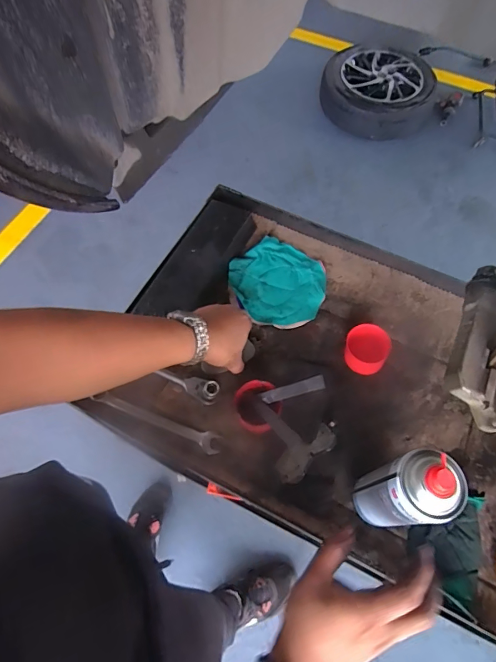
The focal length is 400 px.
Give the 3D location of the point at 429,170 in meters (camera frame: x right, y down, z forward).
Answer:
(0.848, -0.751, 1.797)

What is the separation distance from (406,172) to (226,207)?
1.408 m

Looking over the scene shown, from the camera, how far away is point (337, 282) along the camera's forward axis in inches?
27.50

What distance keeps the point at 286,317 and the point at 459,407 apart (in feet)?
0.981

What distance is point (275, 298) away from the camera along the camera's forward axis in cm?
68.8

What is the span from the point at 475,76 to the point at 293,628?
2.725 m

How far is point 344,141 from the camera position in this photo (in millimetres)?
1844

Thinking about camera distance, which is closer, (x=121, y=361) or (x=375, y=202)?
(x=121, y=361)

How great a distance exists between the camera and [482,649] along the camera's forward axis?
1.147 m

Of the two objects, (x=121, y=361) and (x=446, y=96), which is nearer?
(x=121, y=361)

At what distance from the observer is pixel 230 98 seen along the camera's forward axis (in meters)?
1.873

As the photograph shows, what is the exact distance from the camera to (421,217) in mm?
1746

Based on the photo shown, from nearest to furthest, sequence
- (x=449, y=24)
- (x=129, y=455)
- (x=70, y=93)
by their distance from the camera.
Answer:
(x=70, y=93) → (x=449, y=24) → (x=129, y=455)

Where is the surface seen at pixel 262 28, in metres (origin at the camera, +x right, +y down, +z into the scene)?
(0.011, -0.230, 0.290)

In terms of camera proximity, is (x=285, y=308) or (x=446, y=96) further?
(x=446, y=96)

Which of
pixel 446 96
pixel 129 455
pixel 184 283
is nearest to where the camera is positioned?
pixel 184 283

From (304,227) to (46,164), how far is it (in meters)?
0.598

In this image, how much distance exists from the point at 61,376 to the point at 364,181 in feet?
5.668

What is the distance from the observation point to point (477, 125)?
191.0 centimetres

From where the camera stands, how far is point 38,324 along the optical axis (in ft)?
1.240

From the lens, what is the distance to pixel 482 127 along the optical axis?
1892mm

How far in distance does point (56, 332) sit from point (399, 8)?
435 millimetres

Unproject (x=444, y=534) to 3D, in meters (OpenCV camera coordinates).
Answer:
(0.250, 0.257, 0.519)
